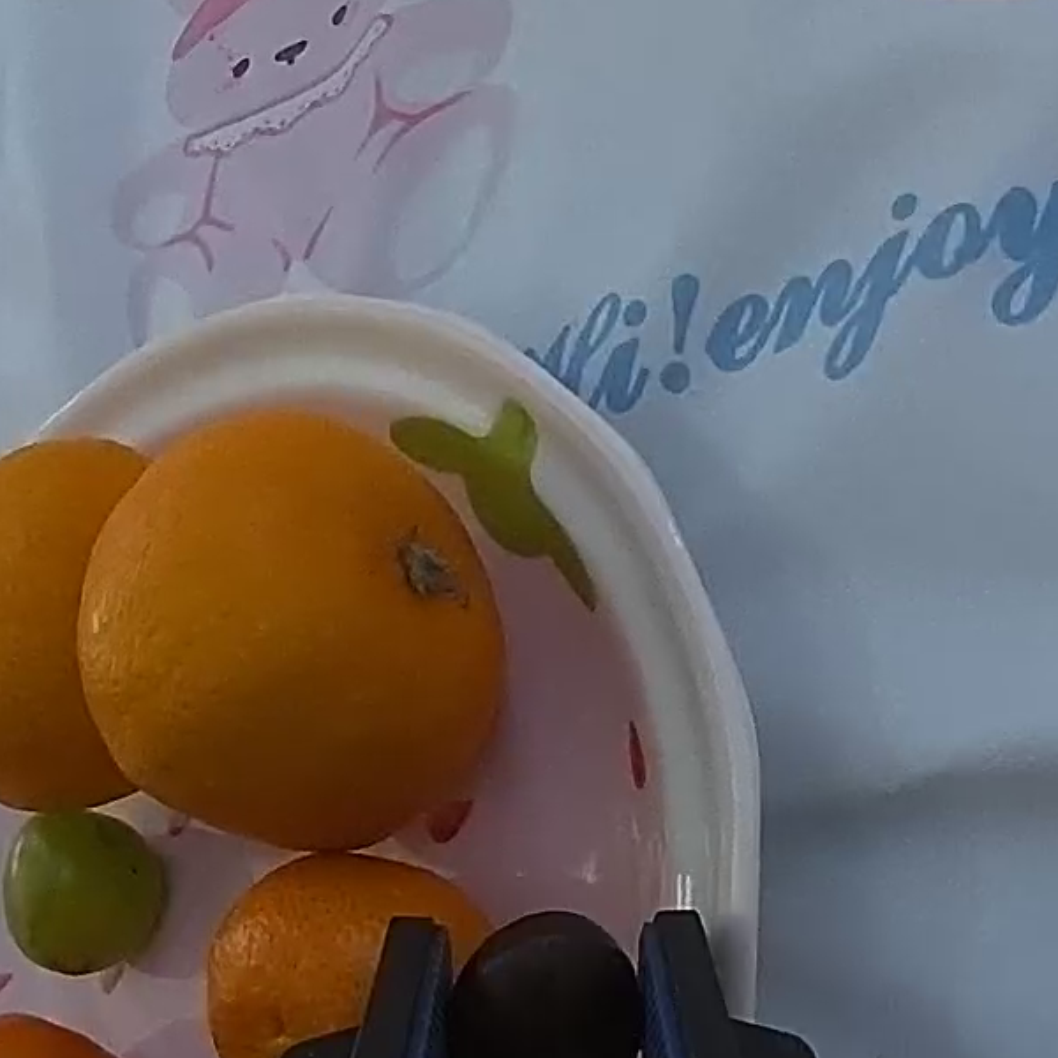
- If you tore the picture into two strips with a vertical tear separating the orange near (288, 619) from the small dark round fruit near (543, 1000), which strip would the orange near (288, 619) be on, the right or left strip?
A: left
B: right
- A
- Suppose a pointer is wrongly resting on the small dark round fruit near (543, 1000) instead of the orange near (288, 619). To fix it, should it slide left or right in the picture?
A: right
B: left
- B
